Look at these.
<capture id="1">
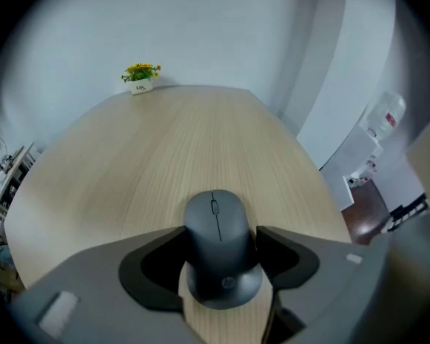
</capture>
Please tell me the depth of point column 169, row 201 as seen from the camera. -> 120 mm
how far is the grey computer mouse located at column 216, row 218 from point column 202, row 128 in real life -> 192 mm
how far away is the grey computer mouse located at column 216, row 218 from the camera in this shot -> 97 mm
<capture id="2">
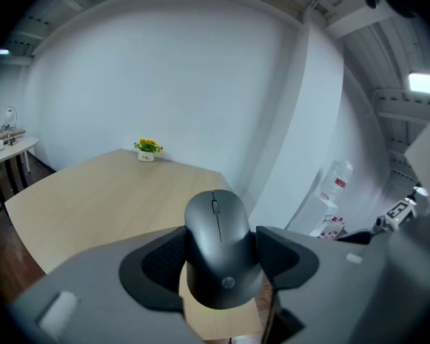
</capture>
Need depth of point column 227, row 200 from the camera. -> 100 mm
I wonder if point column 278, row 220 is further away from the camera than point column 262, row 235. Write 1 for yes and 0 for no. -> 1
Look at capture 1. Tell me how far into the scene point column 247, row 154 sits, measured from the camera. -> 182 mm
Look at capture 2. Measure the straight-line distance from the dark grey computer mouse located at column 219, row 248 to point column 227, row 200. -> 42 mm
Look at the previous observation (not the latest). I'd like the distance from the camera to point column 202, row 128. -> 230 mm
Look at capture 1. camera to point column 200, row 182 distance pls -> 139 mm
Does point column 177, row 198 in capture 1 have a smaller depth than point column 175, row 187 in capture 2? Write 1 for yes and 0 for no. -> 1
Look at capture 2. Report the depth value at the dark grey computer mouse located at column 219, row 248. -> 75 mm
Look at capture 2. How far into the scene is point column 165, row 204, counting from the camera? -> 445 mm
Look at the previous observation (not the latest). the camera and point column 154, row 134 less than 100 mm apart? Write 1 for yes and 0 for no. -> 0
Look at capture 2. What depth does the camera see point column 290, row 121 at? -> 683 mm
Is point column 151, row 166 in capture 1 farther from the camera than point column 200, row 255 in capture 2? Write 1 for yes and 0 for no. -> 1
